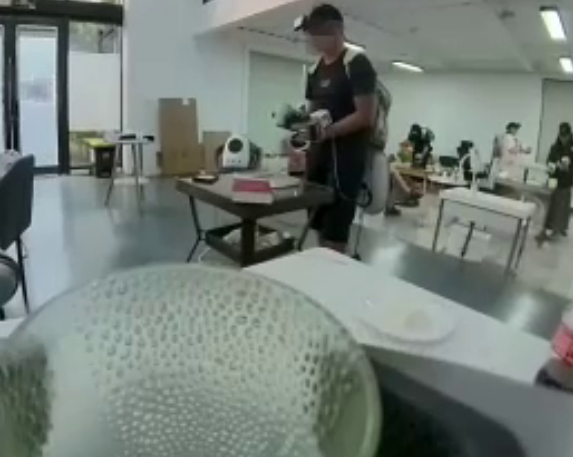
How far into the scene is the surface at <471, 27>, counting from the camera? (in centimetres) Looks like 399.1 centimetres.
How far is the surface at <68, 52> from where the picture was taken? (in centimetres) Depth: 391.9 centimetres.
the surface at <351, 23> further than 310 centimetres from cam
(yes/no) Yes
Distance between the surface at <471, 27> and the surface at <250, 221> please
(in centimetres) They're about 445.8 centimetres apart.
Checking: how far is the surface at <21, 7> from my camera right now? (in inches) Around 125.7 inches.
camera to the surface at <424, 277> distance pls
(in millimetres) Depth: 2643 millimetres.
